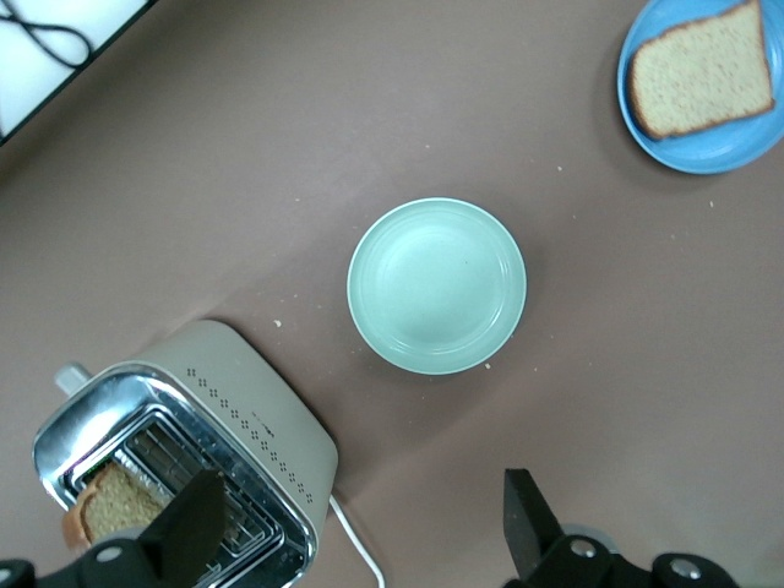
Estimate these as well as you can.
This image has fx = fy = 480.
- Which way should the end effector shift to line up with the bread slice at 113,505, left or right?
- For the bread slice at 113,505, it's left.
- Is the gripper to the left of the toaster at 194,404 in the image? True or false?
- false
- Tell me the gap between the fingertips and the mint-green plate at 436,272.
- Looks like 15.5 inches.
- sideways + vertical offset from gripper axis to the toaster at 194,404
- Move the gripper 6.2 inches left and 1.8 inches down.
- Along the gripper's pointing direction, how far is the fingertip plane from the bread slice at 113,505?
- I'd say 8.4 inches.
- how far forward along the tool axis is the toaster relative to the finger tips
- It's 8.8 inches.
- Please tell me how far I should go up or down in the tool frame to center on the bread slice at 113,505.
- 5.0 inches down in the wrist view.
